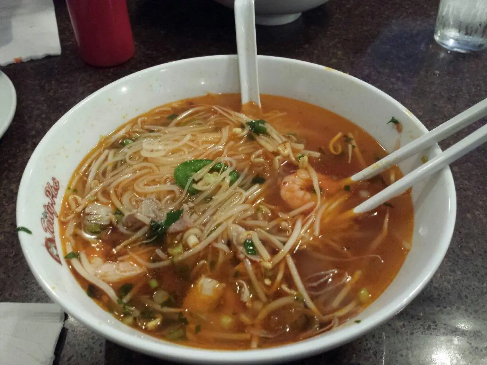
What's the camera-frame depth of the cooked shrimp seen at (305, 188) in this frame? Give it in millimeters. 299 millimeters
